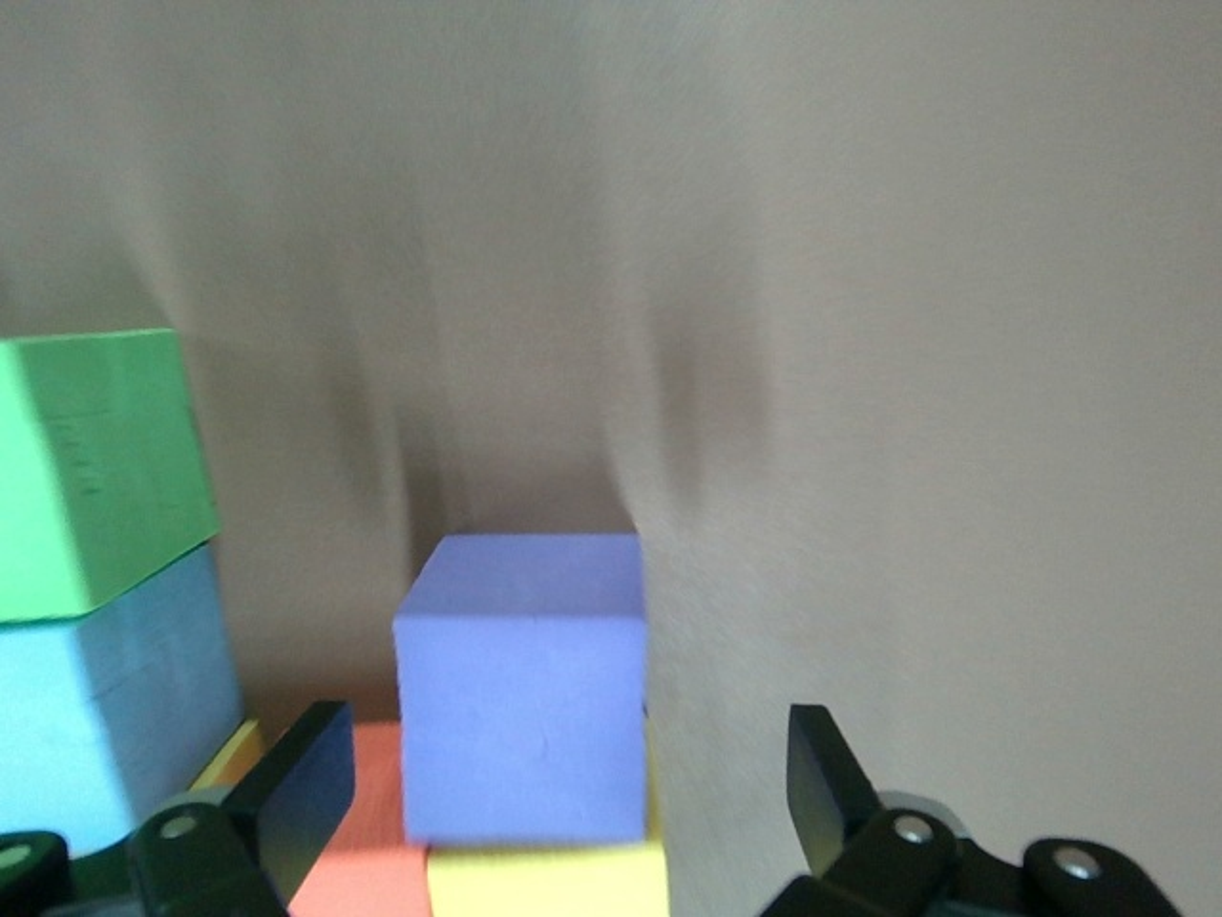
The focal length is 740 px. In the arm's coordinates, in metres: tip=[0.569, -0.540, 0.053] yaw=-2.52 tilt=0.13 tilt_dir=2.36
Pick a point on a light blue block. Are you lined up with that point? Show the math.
Light blue block: at (121, 698)
Spot straight below the gripper: (570, 746)
Error right in the picture ≈ -0.112 m
Error up in the picture ≈ 0.004 m
Picture right, in the arm's axes = (cos(yaw), sin(yaw)) = (cos(-2.52), sin(-2.52)) = (-0.813, -0.582)
Picture up, in the arm's axes = (-sin(yaw), cos(yaw)) = (0.582, -0.813)
Move = error right · picture right + error up · picture up = -0.112 · (-0.813, -0.582) + 0.004 · (0.582, -0.813) = (0.093, 0.062) m
Target = tip + move = (0.569, -0.540) + (0.093, 0.062) = (0.662, -0.478) m
Distance to move = √(0.093² + 0.062²) = 0.112 m
Lined up (within 0.02 m)? 0.112 ≥ 0.02, so no
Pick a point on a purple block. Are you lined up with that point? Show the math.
Purple block: at (520, 629)
Spot straight below the gripper: (570, 746)
Error right in the picture ≈ -0.009 m
Error up in the picture ≈ 0.031 m
Picture right, in the arm's axes = (cos(yaw), sin(yaw)) = (cos(-2.52), sin(-2.52)) = (-0.813, -0.582)
Picture up, in the arm's axes = (-sin(yaw), cos(yaw)) = (0.582, -0.813)
Move = error right · picture right + error up · picture up = -0.009 · (-0.813, -0.582) + 0.031 · (0.582, -0.813) = (0.025, -0.020) m
Target = tip + move = (0.569, -0.540) + (0.025, -0.020) = (0.594, -0.560) m
Distance to move = √(0.025² + (-0.020)²) = 0.032 m
Lined up (within 0.02 m)? 0.032 ≥ 0.02, so no
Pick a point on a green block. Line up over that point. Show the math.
Green block: at (104, 476)
Spot straight below the gripper: (570, 746)
Error right in the picture ≈ -0.111 m
Error up in the picture ≈ 0.058 m
Picture right, in the arm's axes = (cos(yaw), sin(yaw)) = (cos(-2.52), sin(-2.52)) = (-0.813, -0.582)
Picture up, in the arm's axes = (-sin(yaw), cos(yaw)) = (0.582, -0.813)
Move = error right · picture right + error up · picture up = -0.111 · (-0.813, -0.582) + 0.058 · (0.582, -0.813) = (0.124, 0.017) m
Target = tip + move = (0.569, -0.540) + (0.124, 0.017) = (0.693, -0.523) m
Distance to move = √(0.124² + 0.017²) = 0.125 m
Lined up already (within 0.02 m)? 0.125 ≥ 0.02, so no
